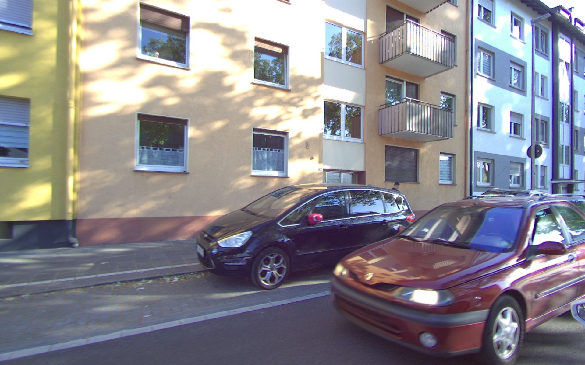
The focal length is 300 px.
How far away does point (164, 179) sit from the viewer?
8.06 meters

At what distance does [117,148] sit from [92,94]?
134cm

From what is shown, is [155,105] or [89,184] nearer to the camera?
[89,184]

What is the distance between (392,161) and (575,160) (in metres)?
19.4

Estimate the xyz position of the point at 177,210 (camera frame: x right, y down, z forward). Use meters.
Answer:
(-3.21, 0.68, 8.20)

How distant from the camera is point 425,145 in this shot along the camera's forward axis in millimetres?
13524

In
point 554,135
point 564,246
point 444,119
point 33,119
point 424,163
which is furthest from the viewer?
point 554,135

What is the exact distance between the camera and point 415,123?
11146 mm

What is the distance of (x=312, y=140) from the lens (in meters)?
10.5

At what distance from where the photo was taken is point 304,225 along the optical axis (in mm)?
5039

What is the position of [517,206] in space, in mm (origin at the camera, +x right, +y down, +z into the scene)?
(2822, 266, 3799)

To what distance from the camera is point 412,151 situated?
13.3 metres

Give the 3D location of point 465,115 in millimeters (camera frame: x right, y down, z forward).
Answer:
(8566, -3345, 15046)

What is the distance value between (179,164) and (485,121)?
54.0 feet

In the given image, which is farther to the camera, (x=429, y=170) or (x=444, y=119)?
(x=429, y=170)

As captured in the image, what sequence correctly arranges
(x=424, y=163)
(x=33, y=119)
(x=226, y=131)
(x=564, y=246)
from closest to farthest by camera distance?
(x=564, y=246) → (x=33, y=119) → (x=226, y=131) → (x=424, y=163)

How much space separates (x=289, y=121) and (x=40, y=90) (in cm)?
639

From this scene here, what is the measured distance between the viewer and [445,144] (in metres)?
14.3

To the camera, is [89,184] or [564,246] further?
[89,184]

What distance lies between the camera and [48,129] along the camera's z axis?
672 cm

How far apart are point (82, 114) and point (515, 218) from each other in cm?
924

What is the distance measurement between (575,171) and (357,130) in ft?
69.1

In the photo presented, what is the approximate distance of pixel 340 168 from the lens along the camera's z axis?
38.0 feet
